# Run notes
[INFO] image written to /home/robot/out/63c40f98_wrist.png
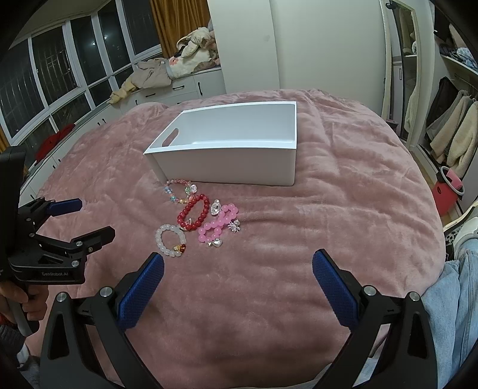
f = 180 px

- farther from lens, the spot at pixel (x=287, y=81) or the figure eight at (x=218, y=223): The spot at pixel (x=287, y=81).
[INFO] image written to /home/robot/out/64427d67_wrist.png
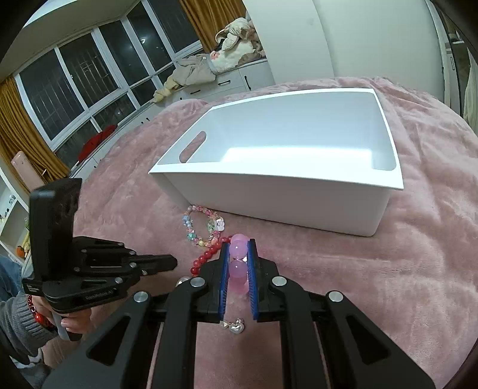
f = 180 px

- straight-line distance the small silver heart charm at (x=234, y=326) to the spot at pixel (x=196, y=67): 1.873 metres.
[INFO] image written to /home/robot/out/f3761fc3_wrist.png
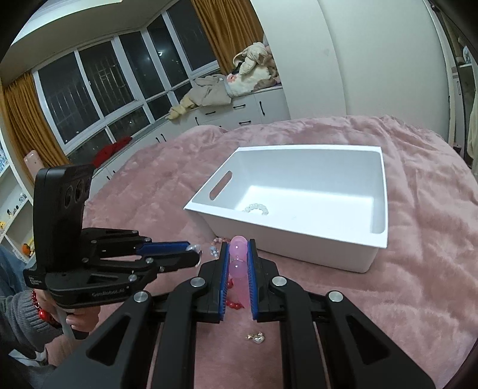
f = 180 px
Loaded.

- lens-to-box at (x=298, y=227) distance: 0.184 metres.
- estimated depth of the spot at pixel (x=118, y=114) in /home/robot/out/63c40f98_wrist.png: 1.676 metres.
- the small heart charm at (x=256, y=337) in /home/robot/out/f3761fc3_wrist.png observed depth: 0.180 metres.
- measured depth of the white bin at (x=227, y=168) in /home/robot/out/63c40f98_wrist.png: 0.325 metres.
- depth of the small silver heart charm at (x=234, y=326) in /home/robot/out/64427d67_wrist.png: 0.144 metres.
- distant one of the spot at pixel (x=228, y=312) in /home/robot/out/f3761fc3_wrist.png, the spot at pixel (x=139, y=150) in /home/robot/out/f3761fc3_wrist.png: The spot at pixel (x=139, y=150) in /home/robot/out/f3761fc3_wrist.png.
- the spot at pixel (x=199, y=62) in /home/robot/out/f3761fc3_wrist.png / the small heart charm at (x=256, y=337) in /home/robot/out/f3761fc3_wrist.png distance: 2.709 metres.
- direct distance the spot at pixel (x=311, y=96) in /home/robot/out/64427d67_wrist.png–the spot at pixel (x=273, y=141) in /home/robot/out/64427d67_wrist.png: 0.112 metres.
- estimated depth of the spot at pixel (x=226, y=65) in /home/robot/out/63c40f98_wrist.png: 1.004 metres.
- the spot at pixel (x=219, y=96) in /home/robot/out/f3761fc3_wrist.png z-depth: 1.517 metres.
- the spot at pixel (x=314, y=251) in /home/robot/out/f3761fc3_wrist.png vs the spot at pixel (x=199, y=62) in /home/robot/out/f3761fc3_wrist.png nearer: The spot at pixel (x=314, y=251) in /home/robot/out/f3761fc3_wrist.png.
